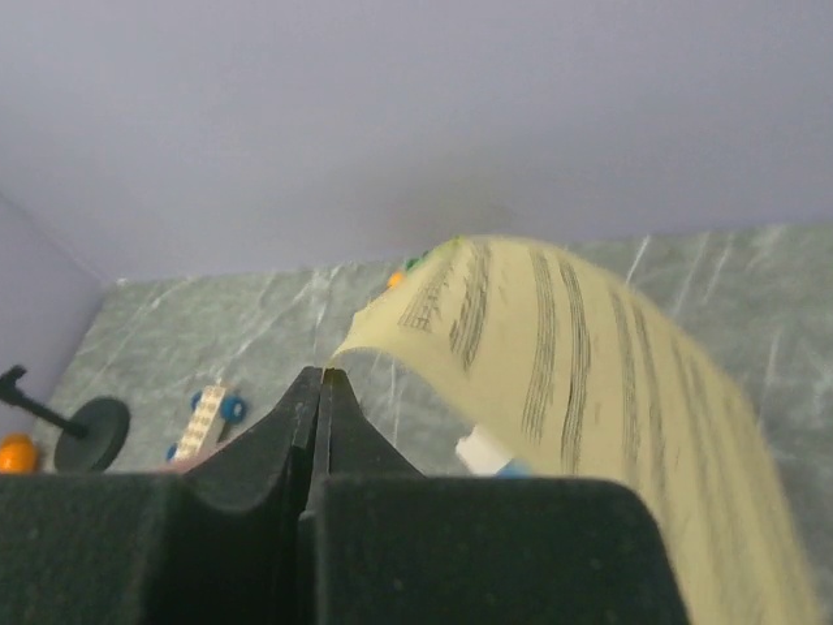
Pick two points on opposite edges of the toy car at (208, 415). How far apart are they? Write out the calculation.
Real size ≈ 9.7 cm
Edges: (167, 454), (233, 393)
Size in pixels = sqrt((233 - 167)^2 + (454 - 393)^2) = 90 px
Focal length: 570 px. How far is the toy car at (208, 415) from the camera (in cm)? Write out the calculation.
Distance from the camera = focal length * real size / size in pixels = 570 * 9.7 / 90 = 61.4 cm
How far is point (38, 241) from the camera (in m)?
0.87
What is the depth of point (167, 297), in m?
0.83
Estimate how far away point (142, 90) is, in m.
0.55
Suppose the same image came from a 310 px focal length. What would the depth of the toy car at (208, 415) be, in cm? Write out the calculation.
Distance from the camera = focal length * real size / size in pixels = 310 * 9.7 / 90 = 33.4 cm
